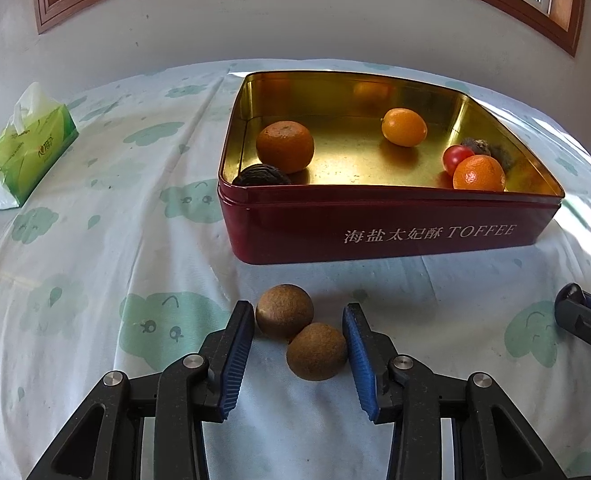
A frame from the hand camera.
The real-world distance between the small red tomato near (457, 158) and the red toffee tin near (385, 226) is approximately 4.5 inches.
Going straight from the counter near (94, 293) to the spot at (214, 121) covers 8.0 inches.
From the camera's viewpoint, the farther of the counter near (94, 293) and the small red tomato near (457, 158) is the small red tomato.
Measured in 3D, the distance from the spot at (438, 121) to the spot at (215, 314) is 11.6 inches.
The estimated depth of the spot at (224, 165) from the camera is 4.7 inches.
